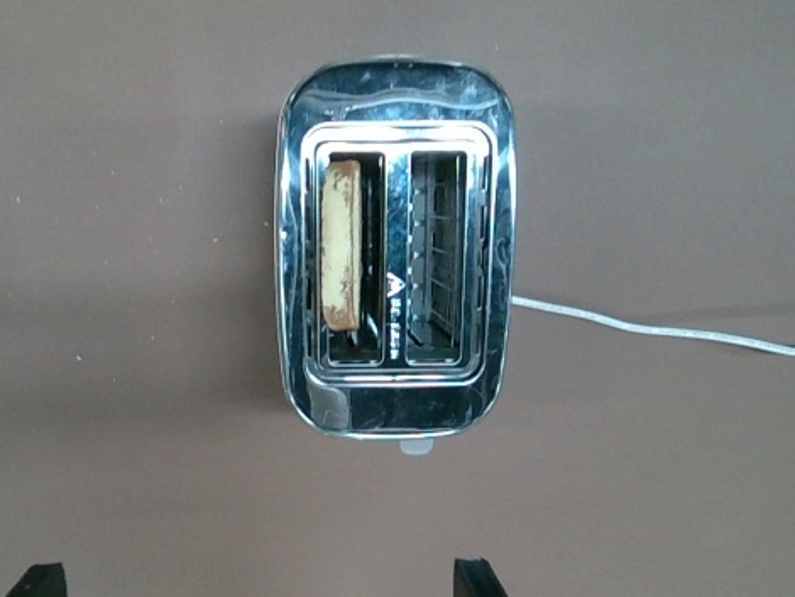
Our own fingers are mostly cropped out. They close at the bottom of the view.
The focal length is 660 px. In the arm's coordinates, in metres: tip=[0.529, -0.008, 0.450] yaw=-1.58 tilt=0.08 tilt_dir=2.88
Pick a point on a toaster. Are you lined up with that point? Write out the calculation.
Toaster: at (396, 146)
Spot straight below the gripper: (292, 343)
Error right in the picture ≈ 0.067 m
Error up in the picture ≈ 0.126 m
Picture right, in the arm's axes = (cos(yaw), sin(yaw)) = (cos(-1.58), sin(-1.58)) = (-0.009, -1.000)
Picture up, in the arm's axes = (-sin(yaw), cos(yaw)) = (1.000, -0.009)
Move = error right * picture right + error up * picture up = 0.067 * (-0.009, -1.000) + 0.126 * (1.000, -0.009) = (0.125, -0.068) m
Goal = tip + move = (0.529, -0.008) + (0.125, -0.068) = (0.654, -0.076) m
Distance to move = sqrt(0.125^2 + (-0.068)^2) = 0.142 m
Lined up (within 0.02 m)? 0.142 >= 0.02, so no
